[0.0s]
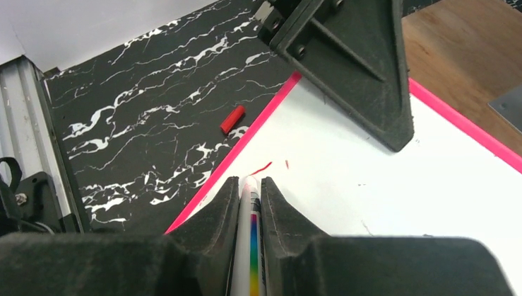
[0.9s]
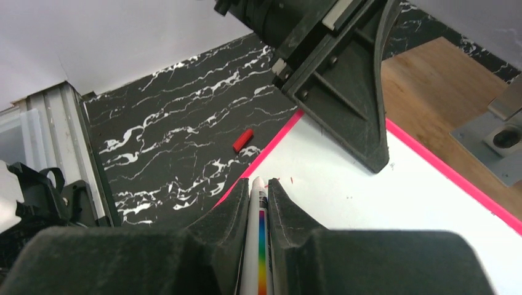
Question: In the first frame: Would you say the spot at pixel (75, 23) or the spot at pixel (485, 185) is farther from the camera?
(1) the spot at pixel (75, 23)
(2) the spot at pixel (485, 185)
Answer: (1)

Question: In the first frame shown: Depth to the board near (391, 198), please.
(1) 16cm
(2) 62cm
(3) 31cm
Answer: (1)

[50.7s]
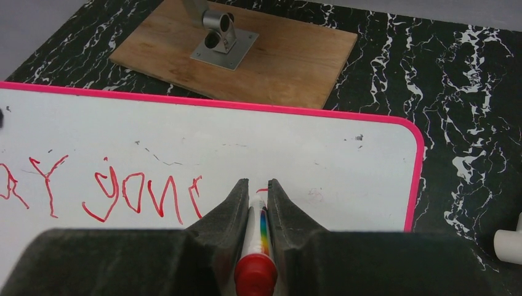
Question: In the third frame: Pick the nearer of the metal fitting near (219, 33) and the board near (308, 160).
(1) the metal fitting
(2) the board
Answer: (2)

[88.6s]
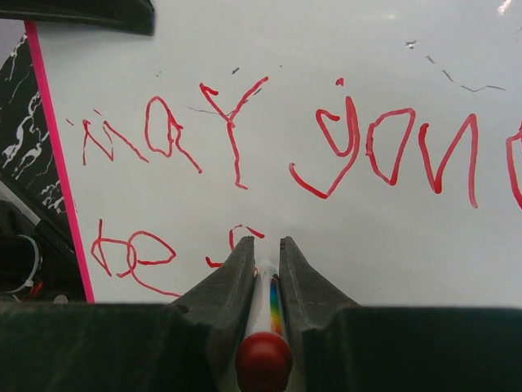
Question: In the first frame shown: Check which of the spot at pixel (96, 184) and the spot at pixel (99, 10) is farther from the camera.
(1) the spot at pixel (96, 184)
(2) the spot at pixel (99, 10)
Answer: (2)

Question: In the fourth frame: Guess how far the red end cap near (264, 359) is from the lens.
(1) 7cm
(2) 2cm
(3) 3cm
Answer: (1)

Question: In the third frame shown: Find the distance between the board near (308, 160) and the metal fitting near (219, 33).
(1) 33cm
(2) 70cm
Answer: (1)

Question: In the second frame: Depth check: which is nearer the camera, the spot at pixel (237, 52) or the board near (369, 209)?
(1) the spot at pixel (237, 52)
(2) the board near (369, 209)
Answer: (2)

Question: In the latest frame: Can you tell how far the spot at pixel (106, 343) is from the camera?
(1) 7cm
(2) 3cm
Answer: (2)

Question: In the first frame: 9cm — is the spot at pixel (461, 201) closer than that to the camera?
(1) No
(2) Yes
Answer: (1)

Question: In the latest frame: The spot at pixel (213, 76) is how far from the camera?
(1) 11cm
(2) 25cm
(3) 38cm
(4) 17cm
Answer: (4)

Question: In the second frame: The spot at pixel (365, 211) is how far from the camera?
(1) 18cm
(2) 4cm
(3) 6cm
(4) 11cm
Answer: (1)

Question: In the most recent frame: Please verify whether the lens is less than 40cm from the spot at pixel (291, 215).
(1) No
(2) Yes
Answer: (2)

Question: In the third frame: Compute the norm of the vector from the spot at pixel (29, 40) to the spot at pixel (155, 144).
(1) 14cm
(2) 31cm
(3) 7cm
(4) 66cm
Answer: (4)

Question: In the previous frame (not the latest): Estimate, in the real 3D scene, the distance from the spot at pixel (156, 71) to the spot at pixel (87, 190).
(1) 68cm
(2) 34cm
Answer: (2)

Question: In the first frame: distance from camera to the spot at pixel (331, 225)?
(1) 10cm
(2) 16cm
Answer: (2)

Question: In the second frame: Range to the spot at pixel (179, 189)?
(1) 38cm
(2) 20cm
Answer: (1)

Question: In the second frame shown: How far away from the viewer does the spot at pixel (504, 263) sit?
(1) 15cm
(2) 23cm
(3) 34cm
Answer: (1)

